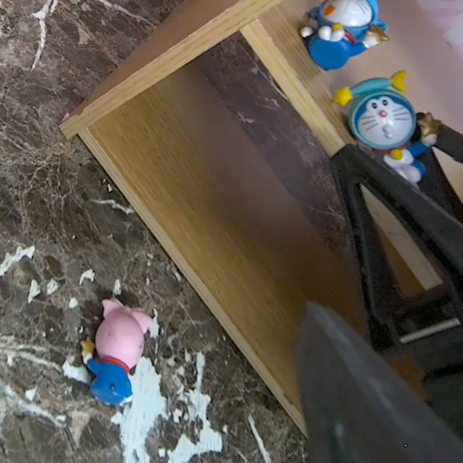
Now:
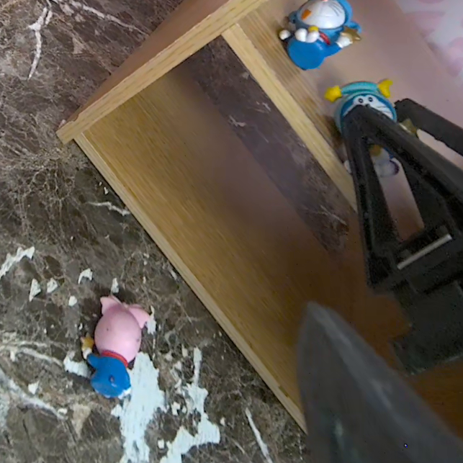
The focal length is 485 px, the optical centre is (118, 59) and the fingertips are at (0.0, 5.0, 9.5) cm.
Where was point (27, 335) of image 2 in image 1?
[25, 338]
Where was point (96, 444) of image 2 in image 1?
[94, 453]
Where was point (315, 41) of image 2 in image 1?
[339, 40]
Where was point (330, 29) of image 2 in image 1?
[355, 27]
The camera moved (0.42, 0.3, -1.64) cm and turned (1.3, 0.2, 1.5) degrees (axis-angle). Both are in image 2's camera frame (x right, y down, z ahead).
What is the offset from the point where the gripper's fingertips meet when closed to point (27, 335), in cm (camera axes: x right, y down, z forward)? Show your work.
Same point in image 1: (25, 338)
Lens distortion: small, but non-square pixels can throw off triangulation
Depth ≈ 29.2 cm
Right of the camera ≈ -5.5 cm
Down from the camera ≈ 15.5 cm
From the fingertips = (right, down, depth) − fingertips = (-5.5, 15.5, 29.2) − (0.0, 5.0, 9.5) = (-5.5, 10.5, 19.7) cm
Between the fingers? no
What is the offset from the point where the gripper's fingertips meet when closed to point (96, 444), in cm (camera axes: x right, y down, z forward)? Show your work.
Same point in image 1: (94, 453)
Lens distortion: small
With the camera's turn undone = (94, 453) rotated by (-1.3, -0.2, -1.5) degrees = (102, 472)
Disparity in y = 472 − 444 = 28 px
Pixels from centre = 472 − 59 = 413 px
Depth = (focal length × move down − pixels from centre × move ahead) ÷ disparity = (485 × 0.3 − 413 × (-1.64)) ÷ 28 = (145.5 − (-677.32)) ÷ 28 = 822.82 ÷ 28 = 29.4 cm
Right of the camera ≈ -1.3 cm
Down from the camera ≈ 21.9 cm
From the fingertips = (right, down, depth) − fingertips = (-1.3, 21.9, 29.4) − (0.0, 5.0, 9.5) = (-1.3, 16.9, 19.9) cm
Between the fingers? no
